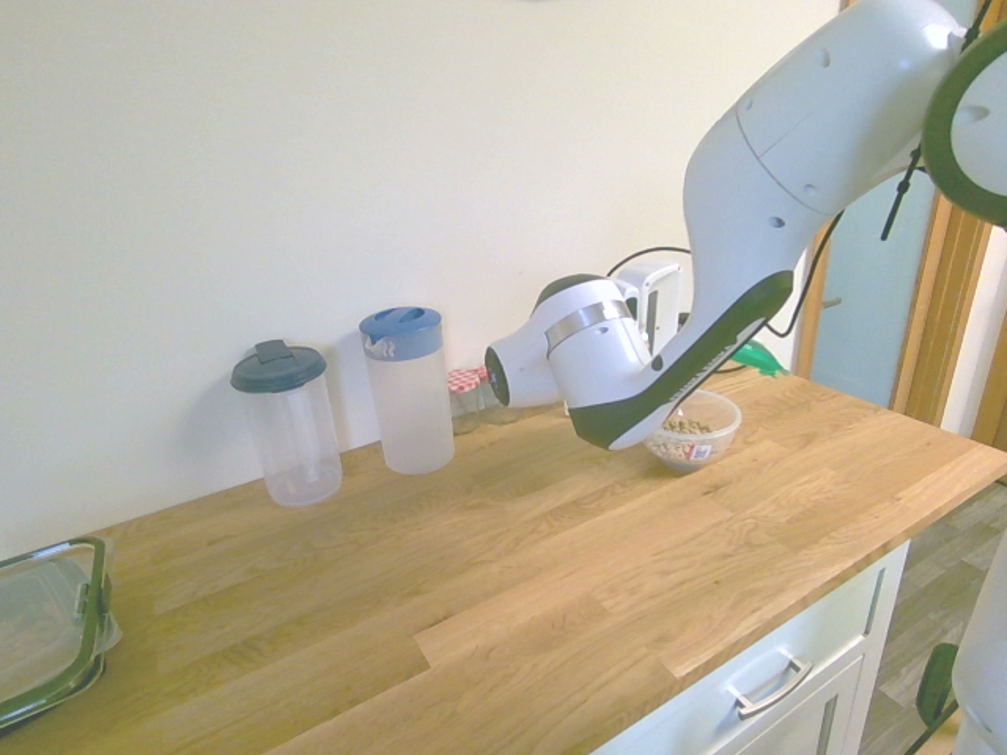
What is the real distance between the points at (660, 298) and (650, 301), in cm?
1.3
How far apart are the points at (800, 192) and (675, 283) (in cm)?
33.5
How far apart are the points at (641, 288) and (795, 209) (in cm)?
29.3
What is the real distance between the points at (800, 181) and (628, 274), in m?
0.327
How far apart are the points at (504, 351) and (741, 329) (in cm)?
25.6
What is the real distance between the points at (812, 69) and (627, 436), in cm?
32.9
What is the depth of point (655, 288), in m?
0.738
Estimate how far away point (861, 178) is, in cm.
40.4
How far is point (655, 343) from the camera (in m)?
0.772
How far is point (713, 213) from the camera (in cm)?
45.4
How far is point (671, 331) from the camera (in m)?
0.778
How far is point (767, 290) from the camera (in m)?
0.463
